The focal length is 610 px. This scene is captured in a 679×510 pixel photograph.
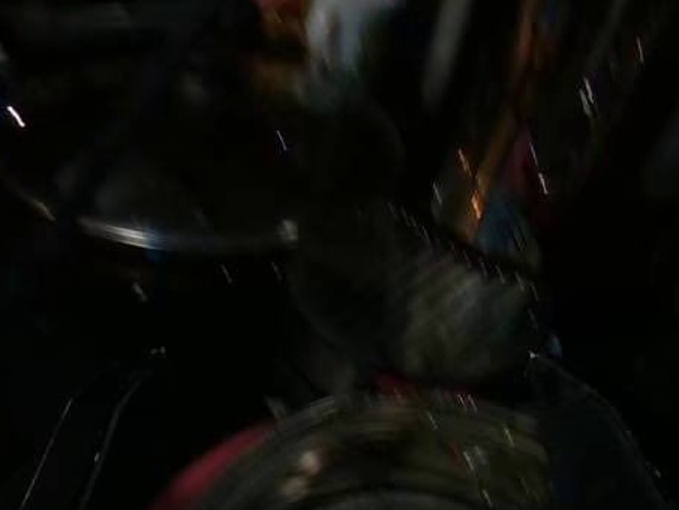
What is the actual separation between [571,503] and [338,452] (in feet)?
0.394

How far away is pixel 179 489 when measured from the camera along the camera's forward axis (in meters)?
0.176

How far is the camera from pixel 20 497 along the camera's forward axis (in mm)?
65

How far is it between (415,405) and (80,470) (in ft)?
0.459

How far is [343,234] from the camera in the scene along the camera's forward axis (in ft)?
0.996

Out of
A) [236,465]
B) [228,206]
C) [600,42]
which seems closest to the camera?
[236,465]

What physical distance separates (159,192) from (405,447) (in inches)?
8.44

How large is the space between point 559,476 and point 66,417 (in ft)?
0.236

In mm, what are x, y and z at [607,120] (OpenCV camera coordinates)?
(110, -55, 257)

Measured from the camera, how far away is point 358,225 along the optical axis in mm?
311

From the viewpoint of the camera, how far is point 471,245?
0.310 metres

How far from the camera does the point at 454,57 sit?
298mm

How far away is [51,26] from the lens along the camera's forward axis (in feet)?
1.454

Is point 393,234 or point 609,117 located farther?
point 393,234

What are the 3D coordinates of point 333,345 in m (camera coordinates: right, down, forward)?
(-0.002, 0.037, 0.251)

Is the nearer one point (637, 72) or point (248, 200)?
point (637, 72)

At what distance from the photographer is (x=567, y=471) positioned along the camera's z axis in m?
0.090

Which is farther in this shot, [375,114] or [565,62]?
[375,114]

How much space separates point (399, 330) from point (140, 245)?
149 millimetres

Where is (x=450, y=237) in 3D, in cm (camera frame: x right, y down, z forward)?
(5.6, -0.9, 31.4)

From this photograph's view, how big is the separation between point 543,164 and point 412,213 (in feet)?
0.238

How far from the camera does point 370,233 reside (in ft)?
1.010

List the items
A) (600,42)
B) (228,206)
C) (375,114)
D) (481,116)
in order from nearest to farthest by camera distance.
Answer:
(600,42) → (481,116) → (228,206) → (375,114)
